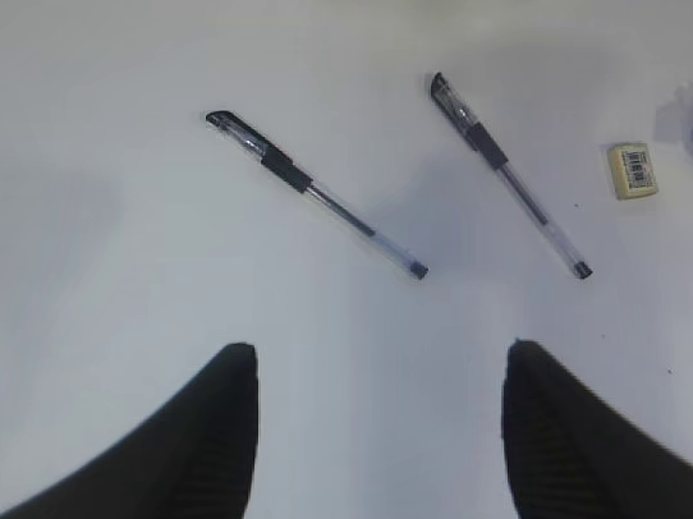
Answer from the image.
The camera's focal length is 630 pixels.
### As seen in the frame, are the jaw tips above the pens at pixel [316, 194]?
No.

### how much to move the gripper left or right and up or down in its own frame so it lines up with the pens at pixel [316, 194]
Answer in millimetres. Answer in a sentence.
It's 34 millimeters left and 40 millimeters down.

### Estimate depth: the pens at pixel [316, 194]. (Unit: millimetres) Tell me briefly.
Roughly 354 millimeters from the viewpoint.

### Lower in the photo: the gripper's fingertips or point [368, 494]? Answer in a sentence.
In the photo, point [368, 494] appears lower than the gripper's fingertips.

